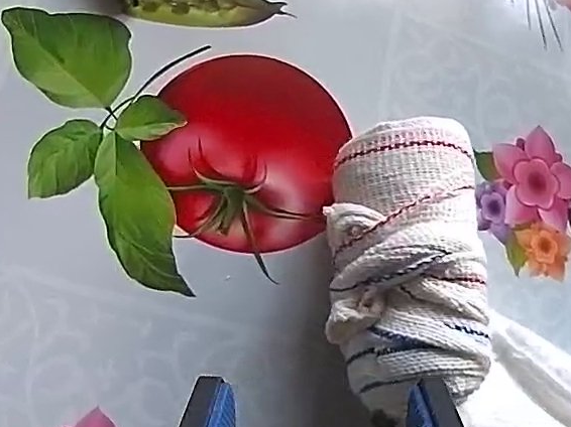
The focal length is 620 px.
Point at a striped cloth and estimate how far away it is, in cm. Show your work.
Pixel: (406, 247)
Opposite edges: (333, 274), (485, 264)
Span in the image = √((485 - 333)² + (274 - 264)²) = 152 px
Actual span ≈ 4.0 cm
Distance from the camera = focal length × actual span / span in the image = 620 × 4.0 / 152 = 16.3 cm
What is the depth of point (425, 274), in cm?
15.6
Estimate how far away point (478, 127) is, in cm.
22.0
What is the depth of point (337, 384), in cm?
18.7
